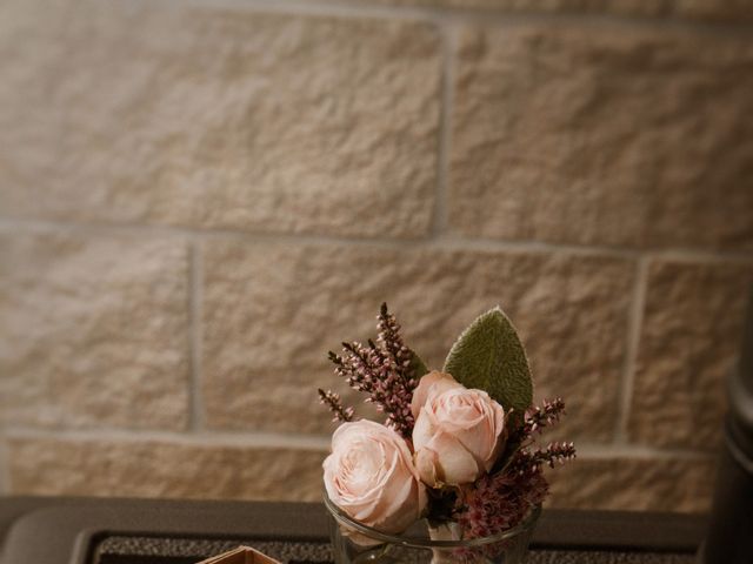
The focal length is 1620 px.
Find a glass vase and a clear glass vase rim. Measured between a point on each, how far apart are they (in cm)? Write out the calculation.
Glass vase: at (425, 544), depth ≈ 71.2 cm
Clear glass vase rim: at (428, 542), depth ≈ 71.2 cm
Gap in the image plane ≈ 0.2 cm
Depth gap = 71.2 - 71.2 = 0.0 cm
Total distance = √(gap in the image plane² + depth gap²) = √(0.2² + 0.0²) = 0.2 cm
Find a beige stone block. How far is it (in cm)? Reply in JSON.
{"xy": [425, 300], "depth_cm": 112.2}
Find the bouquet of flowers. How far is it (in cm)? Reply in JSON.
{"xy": [441, 434], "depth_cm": 71.5}
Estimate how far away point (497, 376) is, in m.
0.758
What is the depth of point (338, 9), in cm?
106.5
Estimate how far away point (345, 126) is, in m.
1.085
